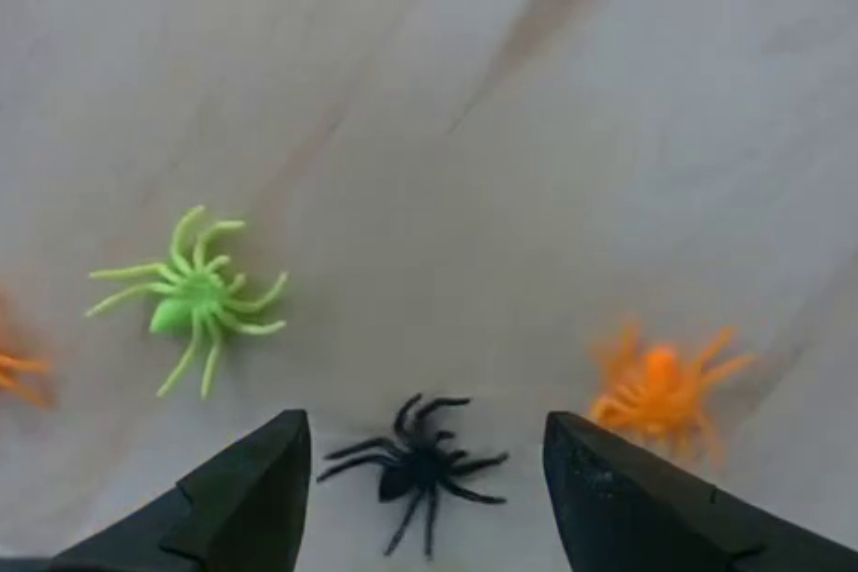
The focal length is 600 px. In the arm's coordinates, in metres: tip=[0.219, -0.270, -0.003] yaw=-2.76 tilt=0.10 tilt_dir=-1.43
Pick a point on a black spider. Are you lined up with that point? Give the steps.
Black spider: pixel (413, 465)
Where the gripper would land: (431, 430)
Offset right in the image ≈ -0.003 m
Offset up in the image ≈ -0.007 m
Image right, in the arm's axes = (cos(yaw), sin(yaw)) = (cos(-2.76), sin(-2.76)) = (-0.928, -0.372)
Image up, in the arm's axes = (-sin(yaw), cos(yaw)) = (0.372, -0.928)
Move = offset right · image right + offset up · image up = -0.003 · (-0.928, -0.372) + (-0.007) · (0.372, -0.928) = (0.000, 0.008) m
Goal = tip + move = (0.219, -0.270) + (0.000, 0.008) = (0.219, -0.262) m
Distance to move = √(0.000² + 0.008²) = 0.008 m
Lined up (within 0.02 m)? 0.008 < 0.02, so yes
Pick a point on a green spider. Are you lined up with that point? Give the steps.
Green spider: pixel (195, 308)
Where the gripper would land: (431, 430)
Offset right in the image ≈ -0.043 m
Offset up in the image ≈ 0.024 m
Image right, in the arm's axes = (cos(yaw), sin(yaw)) = (cos(-2.76), sin(-2.76)) = (-0.928, -0.372)
Image up, in the arm's axes = (-sin(yaw), cos(yaw)) = (0.372, -0.928)
Move = offset right · image right + offset up · image up = -0.043 · (-0.928, -0.372) + 0.024 · (0.372, -0.928) = (0.049, -0.006) m
Goal = tip + move = (0.219, -0.270) + (0.049, -0.006) = (0.268, -0.276) m
Distance to move = √(0.049² + (-0.006)²) = 0.049 m
Lined up (within 0.02 m)? 0.049 ≥ 0.02, so no
